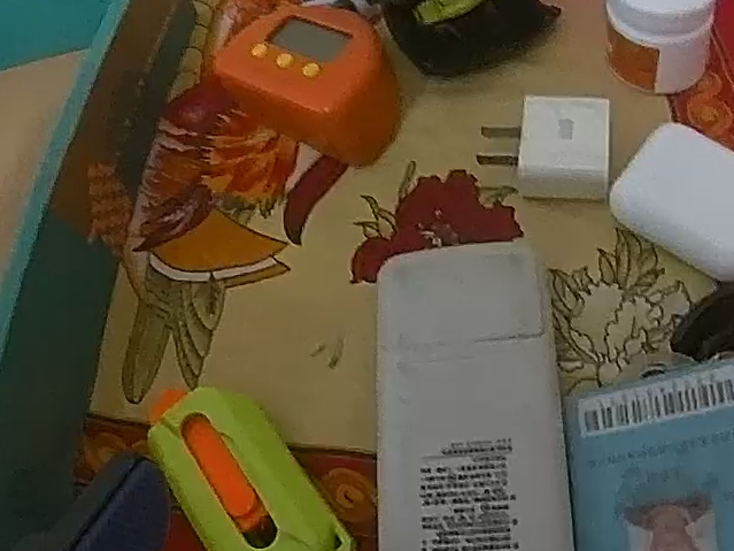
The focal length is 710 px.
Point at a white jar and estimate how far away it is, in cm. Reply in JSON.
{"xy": [661, 17], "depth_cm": 23.1}
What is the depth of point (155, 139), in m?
0.29
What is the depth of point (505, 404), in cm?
19.6
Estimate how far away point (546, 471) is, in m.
0.18
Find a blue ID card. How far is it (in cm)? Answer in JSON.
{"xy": [675, 529], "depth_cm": 17.0}
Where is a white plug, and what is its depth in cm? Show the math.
Location: (563, 146)
Edges: (544, 200), (547, 96)
Span in pixels = √((547 - 544)² + (200 - 96)²) = 104 px
Physical span ≈ 3.7 cm
Depth = focal length · physical span / span in pixels = 710 · 3.7 / 104 = 25.3 cm
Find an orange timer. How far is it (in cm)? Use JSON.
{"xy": [314, 86], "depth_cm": 23.6}
